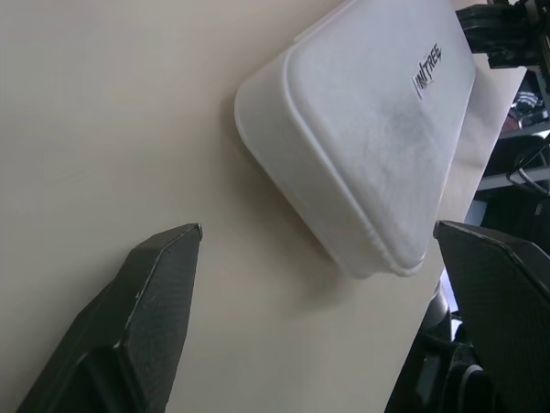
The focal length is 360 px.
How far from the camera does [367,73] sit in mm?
114

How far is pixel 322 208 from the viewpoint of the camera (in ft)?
0.35

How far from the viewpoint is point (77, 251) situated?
81 millimetres

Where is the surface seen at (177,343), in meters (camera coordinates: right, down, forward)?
(-0.021, 0.030, 0.077)

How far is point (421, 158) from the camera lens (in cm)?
12.8

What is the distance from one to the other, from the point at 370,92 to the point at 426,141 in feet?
0.12

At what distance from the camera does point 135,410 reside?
59mm

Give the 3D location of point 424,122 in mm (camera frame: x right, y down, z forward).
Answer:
(57, -32, 136)

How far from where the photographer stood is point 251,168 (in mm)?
115

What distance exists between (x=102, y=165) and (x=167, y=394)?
0.177 feet

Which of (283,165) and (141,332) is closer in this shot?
(141,332)

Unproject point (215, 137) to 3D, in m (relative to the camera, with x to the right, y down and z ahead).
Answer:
(-0.018, -0.020, 0.108)

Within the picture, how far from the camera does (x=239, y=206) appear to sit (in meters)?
0.11

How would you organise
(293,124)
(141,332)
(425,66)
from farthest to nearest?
(425,66) → (293,124) → (141,332)

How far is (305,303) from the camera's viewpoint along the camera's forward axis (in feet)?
0.41

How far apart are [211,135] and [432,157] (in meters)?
0.08

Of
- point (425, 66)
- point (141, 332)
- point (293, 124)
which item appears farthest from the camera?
point (425, 66)

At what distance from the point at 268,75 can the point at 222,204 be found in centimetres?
3.8

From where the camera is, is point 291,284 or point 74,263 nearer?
point 74,263

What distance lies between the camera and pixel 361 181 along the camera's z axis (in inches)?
3.95

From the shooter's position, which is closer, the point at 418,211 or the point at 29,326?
the point at 29,326

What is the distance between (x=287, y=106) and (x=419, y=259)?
0.06 meters

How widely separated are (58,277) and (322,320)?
8.6cm
